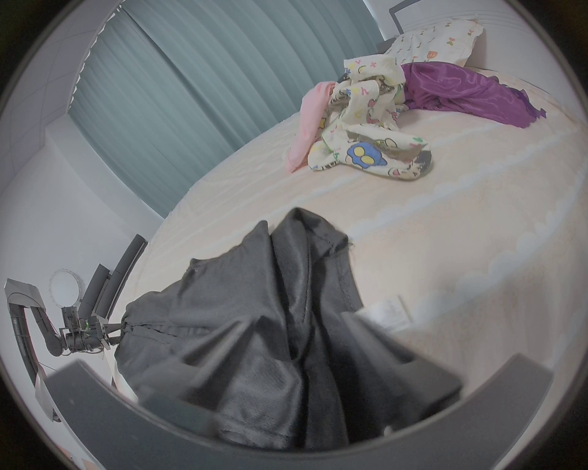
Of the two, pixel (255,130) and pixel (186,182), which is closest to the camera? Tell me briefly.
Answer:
Looking at pixel (255,130) and pixel (186,182), the camera sits closer to pixel (255,130).
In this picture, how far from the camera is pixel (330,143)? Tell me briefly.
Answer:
From where the picture was taken, pixel (330,143) is about 0.201m away.
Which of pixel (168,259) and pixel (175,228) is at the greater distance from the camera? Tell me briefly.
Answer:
When pixel (168,259) and pixel (175,228) are compared by camera distance, the farther is pixel (175,228).
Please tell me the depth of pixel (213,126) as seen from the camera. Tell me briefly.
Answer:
Pixel (213,126) sits 1.233m from the camera.
